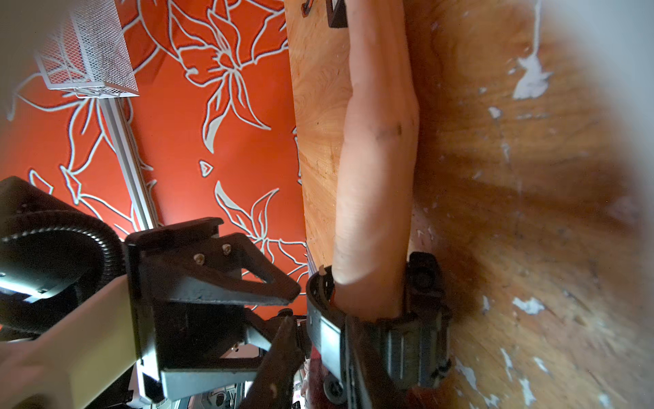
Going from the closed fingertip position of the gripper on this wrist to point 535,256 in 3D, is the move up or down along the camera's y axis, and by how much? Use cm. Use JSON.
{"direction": "up", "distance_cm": 3.2}

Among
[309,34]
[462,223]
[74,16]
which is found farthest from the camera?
[74,16]

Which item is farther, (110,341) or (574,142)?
(110,341)

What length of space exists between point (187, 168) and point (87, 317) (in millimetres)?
565

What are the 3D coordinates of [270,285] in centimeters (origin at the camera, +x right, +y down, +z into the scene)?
(-2.9, 4.7, 13.3)

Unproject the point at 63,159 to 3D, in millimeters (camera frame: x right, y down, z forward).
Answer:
(-620, -90, 552)

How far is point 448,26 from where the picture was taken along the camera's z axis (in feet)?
0.344

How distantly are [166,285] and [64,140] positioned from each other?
682 millimetres

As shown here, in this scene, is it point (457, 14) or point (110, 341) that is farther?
point (110, 341)

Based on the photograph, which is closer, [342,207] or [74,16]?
[342,207]

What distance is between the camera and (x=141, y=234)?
142mm

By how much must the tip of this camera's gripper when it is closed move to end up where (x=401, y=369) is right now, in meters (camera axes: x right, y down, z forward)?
(0.035, 0.019, 0.005)

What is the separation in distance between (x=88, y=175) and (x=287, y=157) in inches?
19.57

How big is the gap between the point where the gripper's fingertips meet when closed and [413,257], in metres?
0.065

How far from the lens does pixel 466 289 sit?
0.377 ft

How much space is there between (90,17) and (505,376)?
749 mm

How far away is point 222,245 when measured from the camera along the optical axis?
0.175m

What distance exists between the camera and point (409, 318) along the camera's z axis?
10.3 cm

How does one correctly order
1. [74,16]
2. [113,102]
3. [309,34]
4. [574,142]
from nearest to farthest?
[574,142], [309,34], [74,16], [113,102]

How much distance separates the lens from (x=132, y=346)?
0.479ft

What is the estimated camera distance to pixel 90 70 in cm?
44.8

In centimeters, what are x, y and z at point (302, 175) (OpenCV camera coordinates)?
(-4.6, -6.0, 60.9)

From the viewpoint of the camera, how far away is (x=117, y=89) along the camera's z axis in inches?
19.06

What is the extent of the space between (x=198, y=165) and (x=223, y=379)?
1.926ft

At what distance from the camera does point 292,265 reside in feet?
2.511

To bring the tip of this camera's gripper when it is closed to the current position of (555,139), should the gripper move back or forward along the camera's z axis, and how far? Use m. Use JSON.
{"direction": "back", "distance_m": 0.023}

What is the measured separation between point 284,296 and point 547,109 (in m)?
0.133
